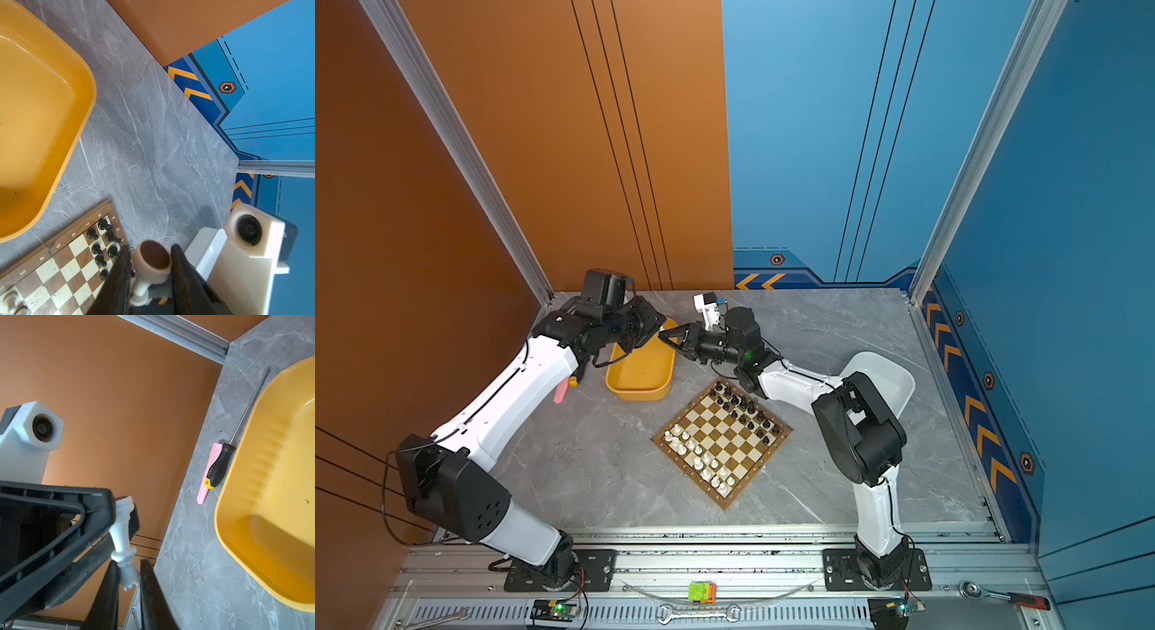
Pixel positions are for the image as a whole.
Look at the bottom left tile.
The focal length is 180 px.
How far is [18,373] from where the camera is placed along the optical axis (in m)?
0.436

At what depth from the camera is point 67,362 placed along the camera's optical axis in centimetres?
46.7

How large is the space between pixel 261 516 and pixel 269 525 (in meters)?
0.018

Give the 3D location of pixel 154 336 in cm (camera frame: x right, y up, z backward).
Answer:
(-1.3, 38.1, -52.1)

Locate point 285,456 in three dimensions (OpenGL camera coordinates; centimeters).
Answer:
(18.8, 2.4, -30.1)

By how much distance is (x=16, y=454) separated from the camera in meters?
0.121

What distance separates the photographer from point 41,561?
7.1 cm

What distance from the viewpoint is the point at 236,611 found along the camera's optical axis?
1.011 feet

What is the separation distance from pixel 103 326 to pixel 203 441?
419 mm

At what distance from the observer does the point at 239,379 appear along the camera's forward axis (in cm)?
44.9

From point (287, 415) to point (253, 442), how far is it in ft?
0.201

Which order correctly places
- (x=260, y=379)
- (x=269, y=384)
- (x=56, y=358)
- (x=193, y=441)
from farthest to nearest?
(x=193, y=441) > (x=56, y=358) > (x=260, y=379) > (x=269, y=384)

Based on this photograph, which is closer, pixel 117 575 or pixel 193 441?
pixel 117 575

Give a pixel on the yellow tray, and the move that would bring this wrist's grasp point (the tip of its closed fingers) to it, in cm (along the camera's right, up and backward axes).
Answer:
(237, 467), offset (13.8, 5.6, -20.6)

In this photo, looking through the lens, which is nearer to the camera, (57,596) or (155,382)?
(57,596)

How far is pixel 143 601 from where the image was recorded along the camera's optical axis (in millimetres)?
74

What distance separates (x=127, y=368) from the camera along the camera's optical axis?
51.8cm

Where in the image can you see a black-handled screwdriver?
(220,465)

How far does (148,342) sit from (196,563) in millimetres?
572
